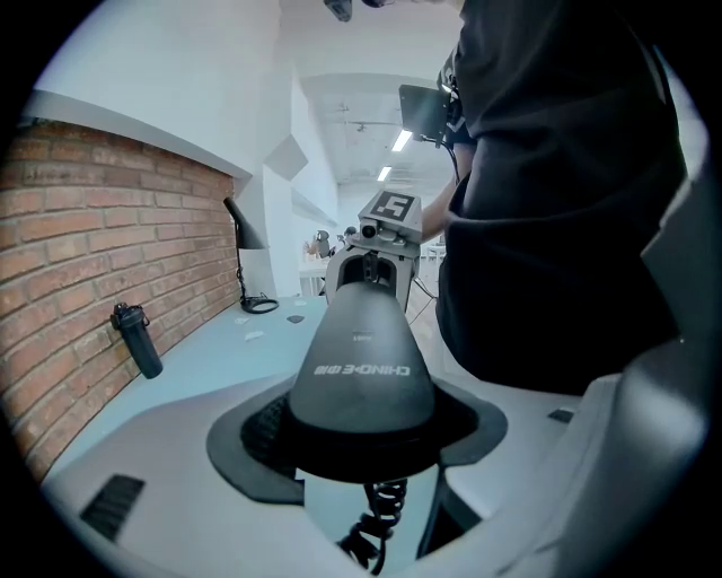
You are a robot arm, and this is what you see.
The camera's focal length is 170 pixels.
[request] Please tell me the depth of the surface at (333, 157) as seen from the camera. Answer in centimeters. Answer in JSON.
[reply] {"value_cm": 334.4}
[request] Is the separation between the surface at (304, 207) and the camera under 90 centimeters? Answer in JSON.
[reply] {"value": false}
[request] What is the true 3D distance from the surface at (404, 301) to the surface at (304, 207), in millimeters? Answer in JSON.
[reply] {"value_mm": 2181}
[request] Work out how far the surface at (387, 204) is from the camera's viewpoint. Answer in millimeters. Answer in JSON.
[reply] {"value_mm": 231}
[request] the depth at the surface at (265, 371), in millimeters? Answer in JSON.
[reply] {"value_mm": 354}
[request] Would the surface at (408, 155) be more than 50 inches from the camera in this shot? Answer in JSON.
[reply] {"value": true}
